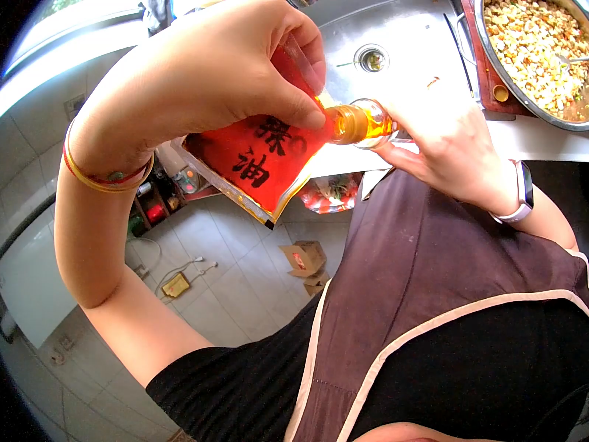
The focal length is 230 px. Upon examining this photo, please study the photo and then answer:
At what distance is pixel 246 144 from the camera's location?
11.6cm

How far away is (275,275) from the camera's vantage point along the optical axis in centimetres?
181.7

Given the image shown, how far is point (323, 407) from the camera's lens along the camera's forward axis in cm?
14.4

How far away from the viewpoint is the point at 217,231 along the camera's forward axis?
1.49 m

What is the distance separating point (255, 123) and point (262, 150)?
16 mm

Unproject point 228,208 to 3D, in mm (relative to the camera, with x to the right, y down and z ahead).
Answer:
(-458, -85, 1516)

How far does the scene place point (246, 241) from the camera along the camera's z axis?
1.67 m

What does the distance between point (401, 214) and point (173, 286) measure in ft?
4.46

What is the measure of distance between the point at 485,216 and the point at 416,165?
0.11m

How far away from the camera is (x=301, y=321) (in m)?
0.25

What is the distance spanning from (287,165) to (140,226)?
121.9 centimetres

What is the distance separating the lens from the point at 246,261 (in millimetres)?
1637

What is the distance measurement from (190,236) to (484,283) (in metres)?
1.45

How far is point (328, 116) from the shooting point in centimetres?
13.7

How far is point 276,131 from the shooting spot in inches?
5.02

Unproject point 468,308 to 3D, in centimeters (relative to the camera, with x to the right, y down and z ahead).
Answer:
(13.3, 7.0, 12.8)

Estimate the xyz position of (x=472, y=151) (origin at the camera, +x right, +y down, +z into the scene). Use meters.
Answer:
(0.124, -0.050, 0.118)
